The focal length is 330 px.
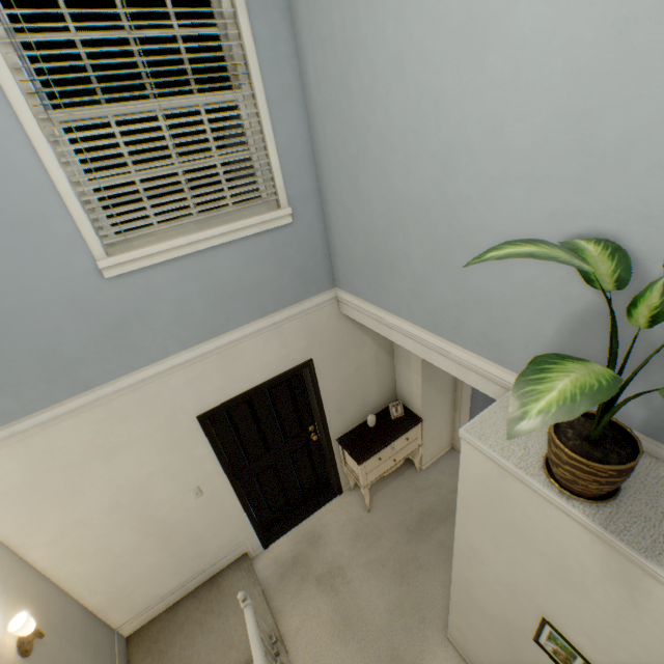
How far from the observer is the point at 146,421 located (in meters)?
2.52

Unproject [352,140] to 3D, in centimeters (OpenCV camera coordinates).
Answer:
(13, -119, 207)

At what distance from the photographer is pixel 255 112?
221cm

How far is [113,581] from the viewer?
114 inches

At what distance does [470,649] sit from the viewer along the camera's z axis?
2.64m

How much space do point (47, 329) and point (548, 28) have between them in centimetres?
274

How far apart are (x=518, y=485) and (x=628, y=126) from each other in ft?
4.43

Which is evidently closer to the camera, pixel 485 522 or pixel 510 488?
pixel 510 488

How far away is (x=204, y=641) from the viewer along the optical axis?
3.06 m

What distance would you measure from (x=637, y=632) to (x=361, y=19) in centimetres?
286

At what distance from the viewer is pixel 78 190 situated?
1832mm

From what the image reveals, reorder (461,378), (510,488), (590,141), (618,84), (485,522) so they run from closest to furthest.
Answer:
1. (618,84)
2. (590,141)
3. (510,488)
4. (485,522)
5. (461,378)

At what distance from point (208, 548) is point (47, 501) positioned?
1610mm

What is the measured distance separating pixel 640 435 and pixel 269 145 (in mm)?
2553

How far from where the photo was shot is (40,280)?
6.17ft

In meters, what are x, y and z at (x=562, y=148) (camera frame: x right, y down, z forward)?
(0.82, -0.65, 1.18)

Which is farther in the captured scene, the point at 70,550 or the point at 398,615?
the point at 398,615

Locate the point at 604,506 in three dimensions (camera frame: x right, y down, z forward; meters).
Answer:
(0.99, 0.64, 1.21)

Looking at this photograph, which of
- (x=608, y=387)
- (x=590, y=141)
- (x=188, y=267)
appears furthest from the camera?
(x=188, y=267)

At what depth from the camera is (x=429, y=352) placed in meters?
2.28

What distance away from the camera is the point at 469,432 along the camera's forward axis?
157 centimetres

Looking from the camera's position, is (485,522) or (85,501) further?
(85,501)

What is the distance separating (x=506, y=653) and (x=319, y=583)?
6.28 ft
